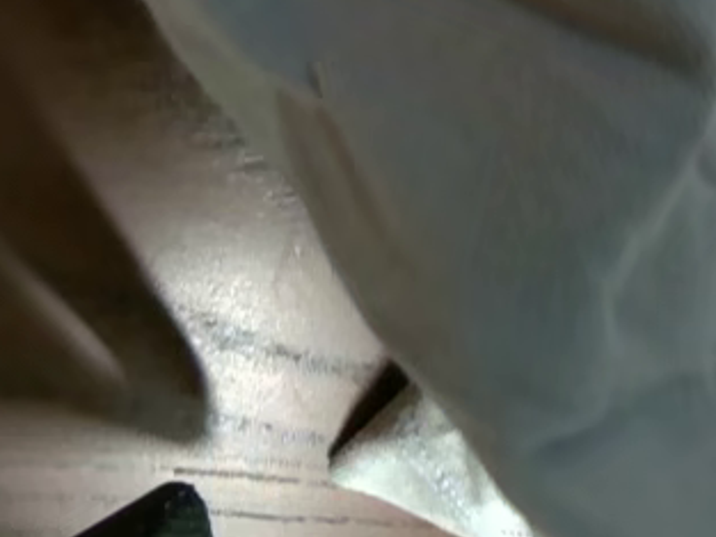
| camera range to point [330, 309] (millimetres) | 104 |
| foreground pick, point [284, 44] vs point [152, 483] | point [284, 44] |
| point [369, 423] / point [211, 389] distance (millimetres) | 24 |
